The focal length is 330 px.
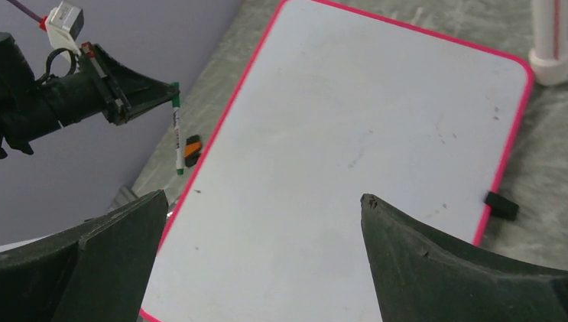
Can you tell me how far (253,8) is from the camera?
82.7cm

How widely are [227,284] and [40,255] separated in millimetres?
289

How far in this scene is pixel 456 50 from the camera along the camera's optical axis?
37.5cm

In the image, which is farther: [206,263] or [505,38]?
[505,38]

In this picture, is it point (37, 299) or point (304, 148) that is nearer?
point (37, 299)

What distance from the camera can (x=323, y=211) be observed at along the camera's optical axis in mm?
349

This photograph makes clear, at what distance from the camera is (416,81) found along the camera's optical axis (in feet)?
1.22

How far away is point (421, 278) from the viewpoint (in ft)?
0.29

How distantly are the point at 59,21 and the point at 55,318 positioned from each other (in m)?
0.45

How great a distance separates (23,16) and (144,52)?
0.23m

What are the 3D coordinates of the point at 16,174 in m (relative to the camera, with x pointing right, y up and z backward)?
(-0.563, -0.029, -0.674)

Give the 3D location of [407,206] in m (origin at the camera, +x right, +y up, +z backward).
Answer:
(0.126, -0.047, -0.341)

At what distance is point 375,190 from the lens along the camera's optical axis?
348 millimetres

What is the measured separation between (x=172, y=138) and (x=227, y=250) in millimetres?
518

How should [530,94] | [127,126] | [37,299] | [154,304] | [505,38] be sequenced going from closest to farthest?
1. [37,299]
2. [154,304]
3. [530,94]
4. [505,38]
5. [127,126]

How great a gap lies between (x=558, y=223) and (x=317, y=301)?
24.2 cm

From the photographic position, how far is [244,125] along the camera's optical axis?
38.2 cm

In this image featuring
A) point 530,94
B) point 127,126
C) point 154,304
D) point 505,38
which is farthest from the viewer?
point 127,126

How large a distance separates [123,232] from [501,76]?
15.82 inches

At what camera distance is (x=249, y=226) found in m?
0.35

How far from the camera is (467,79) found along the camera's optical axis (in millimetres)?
366

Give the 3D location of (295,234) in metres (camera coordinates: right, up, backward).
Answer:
(0.012, -0.076, -0.347)

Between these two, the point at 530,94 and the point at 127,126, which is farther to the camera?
the point at 127,126
